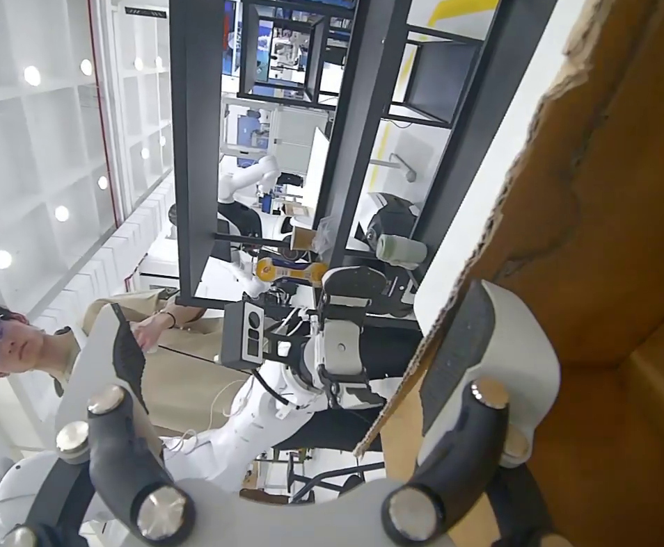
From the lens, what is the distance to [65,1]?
3.619m

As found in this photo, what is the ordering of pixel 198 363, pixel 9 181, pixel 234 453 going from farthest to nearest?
pixel 9 181 > pixel 198 363 > pixel 234 453

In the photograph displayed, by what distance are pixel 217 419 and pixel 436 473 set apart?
0.813 metres

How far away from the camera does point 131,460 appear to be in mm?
64

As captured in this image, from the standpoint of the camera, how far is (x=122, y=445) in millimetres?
66

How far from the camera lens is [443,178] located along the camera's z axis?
1.034 metres

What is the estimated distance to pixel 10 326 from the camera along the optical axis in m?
0.747

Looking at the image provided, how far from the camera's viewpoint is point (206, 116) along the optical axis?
635 millimetres

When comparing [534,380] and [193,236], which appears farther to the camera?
[193,236]

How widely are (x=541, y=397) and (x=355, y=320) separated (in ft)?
0.884

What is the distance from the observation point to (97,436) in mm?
68

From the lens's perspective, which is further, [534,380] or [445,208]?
[445,208]

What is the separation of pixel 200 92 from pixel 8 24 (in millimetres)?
4760

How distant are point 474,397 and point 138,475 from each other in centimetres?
7.0

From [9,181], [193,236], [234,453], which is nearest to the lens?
[234,453]

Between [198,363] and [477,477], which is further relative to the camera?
[198,363]

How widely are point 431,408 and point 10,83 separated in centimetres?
529.2

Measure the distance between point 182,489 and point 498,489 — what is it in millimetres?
69

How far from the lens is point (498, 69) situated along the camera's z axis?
825 mm

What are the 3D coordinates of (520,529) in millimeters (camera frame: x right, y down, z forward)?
(40, 54, 72)

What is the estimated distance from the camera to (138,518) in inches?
2.10

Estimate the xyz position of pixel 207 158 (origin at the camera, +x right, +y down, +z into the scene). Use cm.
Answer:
(-26.7, -23.8, 68.4)

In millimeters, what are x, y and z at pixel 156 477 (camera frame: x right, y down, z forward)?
(-34, 40, 63)
